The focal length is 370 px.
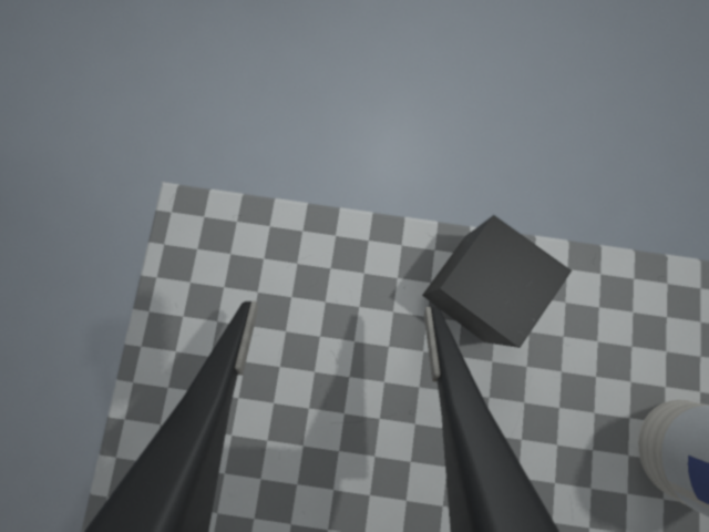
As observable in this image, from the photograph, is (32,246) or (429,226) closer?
(429,226)

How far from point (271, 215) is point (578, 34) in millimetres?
1100

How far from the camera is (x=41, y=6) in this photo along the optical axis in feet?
3.053

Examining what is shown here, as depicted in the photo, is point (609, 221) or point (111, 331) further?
point (609, 221)

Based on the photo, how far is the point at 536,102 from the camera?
91.1cm

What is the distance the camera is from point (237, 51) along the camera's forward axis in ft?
3.018

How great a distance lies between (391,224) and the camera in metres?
0.211

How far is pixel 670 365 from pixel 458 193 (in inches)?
28.01

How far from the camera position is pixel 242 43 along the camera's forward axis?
0.923 metres

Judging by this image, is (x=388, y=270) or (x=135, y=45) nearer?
(x=388, y=270)

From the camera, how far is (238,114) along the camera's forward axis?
89.5 centimetres

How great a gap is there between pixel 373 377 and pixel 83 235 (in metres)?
0.907

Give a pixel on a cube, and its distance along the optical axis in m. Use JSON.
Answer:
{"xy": [497, 284], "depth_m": 0.165}

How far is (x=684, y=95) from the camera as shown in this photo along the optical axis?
0.920 meters

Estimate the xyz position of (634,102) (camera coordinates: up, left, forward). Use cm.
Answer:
(40.0, -68.4, 91.5)

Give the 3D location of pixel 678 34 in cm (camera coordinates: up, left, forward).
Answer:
(58.3, -81.8, 94.5)

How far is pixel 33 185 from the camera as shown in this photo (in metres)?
0.862

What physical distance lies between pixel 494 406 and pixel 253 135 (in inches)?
33.44
